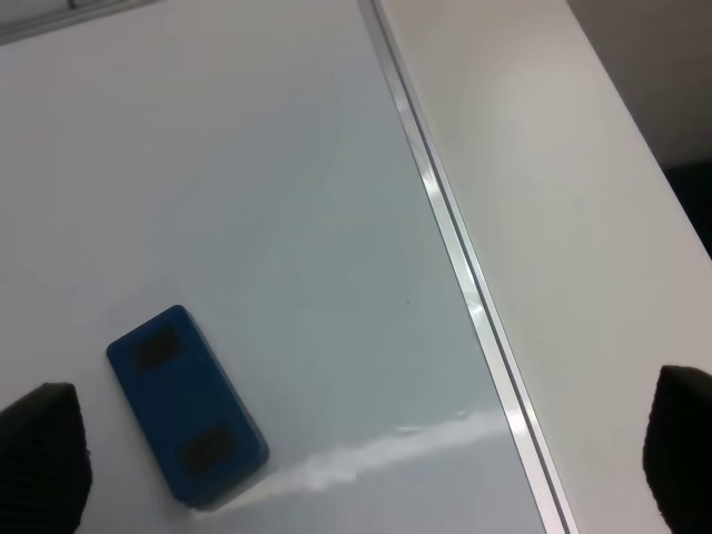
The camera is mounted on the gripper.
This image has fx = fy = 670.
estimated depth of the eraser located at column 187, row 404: 0.395 m
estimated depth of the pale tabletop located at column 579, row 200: 0.455 m
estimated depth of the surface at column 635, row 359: 0.402 m
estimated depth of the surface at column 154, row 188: 0.497 m
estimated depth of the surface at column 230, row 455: 0.381 m
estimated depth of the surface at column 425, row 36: 0.538 m
